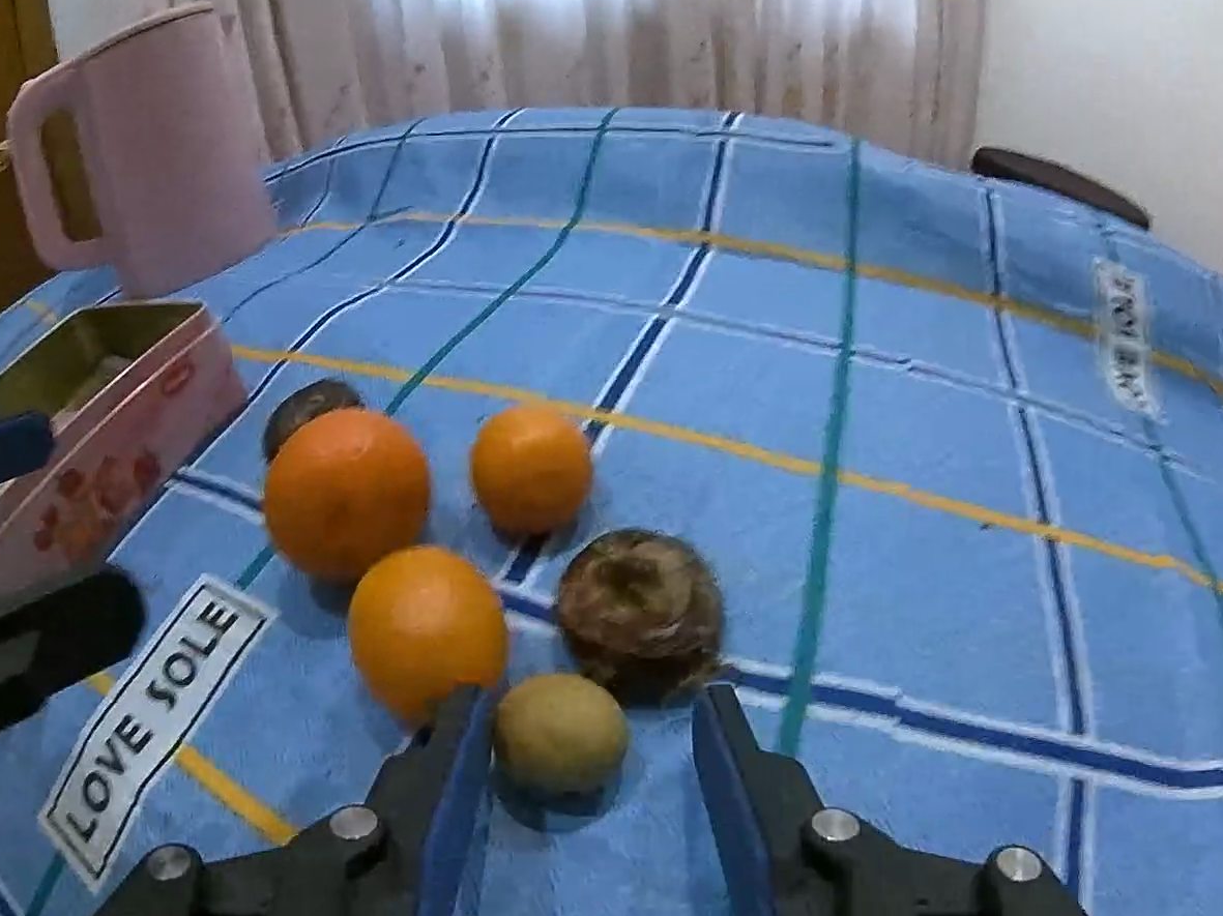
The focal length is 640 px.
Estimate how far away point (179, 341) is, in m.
0.202
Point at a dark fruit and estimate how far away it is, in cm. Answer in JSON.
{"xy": [641, 614], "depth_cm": 13.4}
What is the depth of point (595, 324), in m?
0.255
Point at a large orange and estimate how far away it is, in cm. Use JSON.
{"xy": [344, 491], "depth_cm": 14.4}
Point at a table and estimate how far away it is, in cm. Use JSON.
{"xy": [941, 404], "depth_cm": 20.9}
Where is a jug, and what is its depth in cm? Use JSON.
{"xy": [150, 146], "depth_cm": 29.7}
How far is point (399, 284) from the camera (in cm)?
30.5
